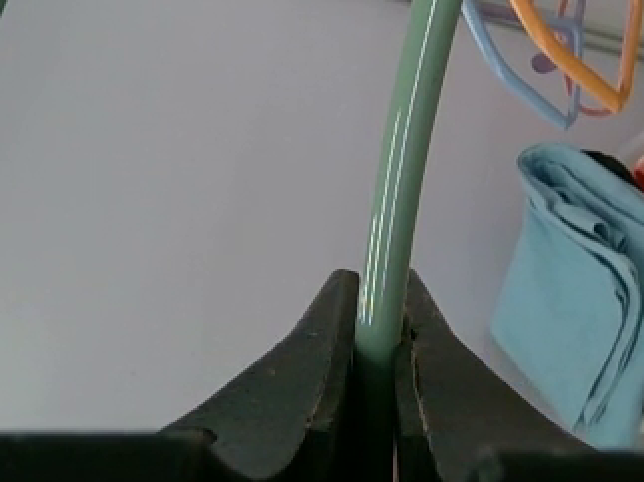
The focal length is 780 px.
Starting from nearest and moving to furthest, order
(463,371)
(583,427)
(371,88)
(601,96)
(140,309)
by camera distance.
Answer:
(463,371), (601,96), (583,427), (140,309), (371,88)

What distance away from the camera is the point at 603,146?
1.06 m

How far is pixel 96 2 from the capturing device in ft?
3.38

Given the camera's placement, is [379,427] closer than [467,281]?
Yes

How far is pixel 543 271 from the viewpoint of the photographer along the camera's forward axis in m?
0.89

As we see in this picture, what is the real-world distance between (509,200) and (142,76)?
509 millimetres

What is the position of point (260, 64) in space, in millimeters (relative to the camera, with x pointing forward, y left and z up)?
(1035, 81, 235)

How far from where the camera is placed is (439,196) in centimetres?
102.9

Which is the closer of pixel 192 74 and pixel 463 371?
pixel 463 371

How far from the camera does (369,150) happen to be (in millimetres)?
1030

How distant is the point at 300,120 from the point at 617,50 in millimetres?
473

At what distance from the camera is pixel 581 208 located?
0.81 metres

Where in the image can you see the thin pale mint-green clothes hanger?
[415, 80]

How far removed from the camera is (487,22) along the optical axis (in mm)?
1079

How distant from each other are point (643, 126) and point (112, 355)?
0.77 metres

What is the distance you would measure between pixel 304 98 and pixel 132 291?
326 millimetres

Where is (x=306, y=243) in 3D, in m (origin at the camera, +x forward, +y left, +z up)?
(1.001, 0.018, -0.002)

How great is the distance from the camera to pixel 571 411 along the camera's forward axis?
0.88 meters
